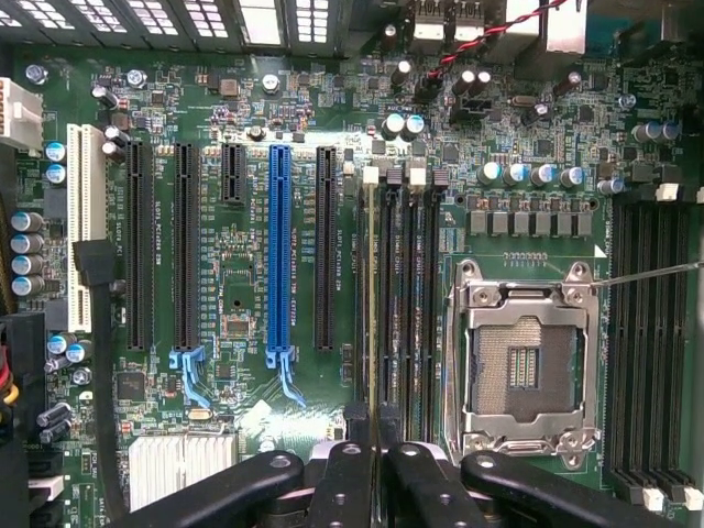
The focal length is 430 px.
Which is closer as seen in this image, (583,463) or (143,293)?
(143,293)

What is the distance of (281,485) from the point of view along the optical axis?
88mm

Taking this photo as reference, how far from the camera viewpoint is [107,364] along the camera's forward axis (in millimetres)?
189

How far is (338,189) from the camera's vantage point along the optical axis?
0.655 ft

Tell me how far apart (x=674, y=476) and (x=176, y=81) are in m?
0.301

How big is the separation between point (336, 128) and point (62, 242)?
13.3 centimetres

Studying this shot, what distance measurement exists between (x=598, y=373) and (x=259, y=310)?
0.555ft

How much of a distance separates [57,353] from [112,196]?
0.072 meters

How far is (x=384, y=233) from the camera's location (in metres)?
0.201

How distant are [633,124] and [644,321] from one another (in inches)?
3.84

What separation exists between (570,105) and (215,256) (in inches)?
7.26

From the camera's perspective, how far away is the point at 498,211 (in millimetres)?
206

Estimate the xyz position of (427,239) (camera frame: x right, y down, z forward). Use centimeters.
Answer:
(3.6, -1.4, 20.2)

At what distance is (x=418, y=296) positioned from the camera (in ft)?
0.667

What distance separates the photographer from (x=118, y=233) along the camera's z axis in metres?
0.192

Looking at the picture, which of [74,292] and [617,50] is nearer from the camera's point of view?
[74,292]

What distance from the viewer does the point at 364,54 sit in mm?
199

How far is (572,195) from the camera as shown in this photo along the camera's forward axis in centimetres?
21.0

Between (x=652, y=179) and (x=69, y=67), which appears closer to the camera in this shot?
(x=69, y=67)

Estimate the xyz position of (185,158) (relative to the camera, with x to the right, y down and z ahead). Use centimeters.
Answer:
(-7.2, -4.8, 18.9)

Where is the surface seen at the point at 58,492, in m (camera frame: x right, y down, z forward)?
(-0.131, 0.100, 0.192)
